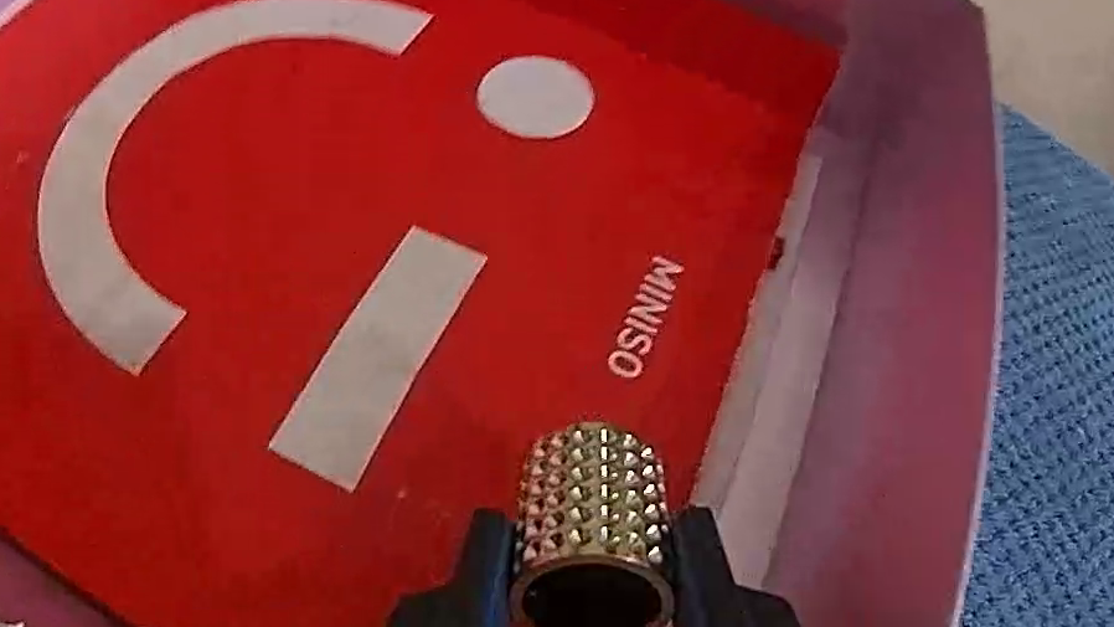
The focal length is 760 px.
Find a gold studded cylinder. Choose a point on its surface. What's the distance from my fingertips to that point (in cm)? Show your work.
Where the fingertips would meet: pixel (596, 550), depth ≈ 12.9 cm
Gold studded cylinder: pixel (624, 517), depth ≈ 11.4 cm
Forward = object depth - fingertip depth = 11.4 - 12.9 = -1.5 cm
Right of the fingertips ≈ 0.4 cm
Down from the fingertips ≈ -1.0 cm
Total distance = √(forward² + right² + down²) = √((-1.5)² + 0.4² + (-1.0)²) = 1.8 cm
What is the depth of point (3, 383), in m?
0.135
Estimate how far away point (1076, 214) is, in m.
0.260
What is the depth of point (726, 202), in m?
0.201
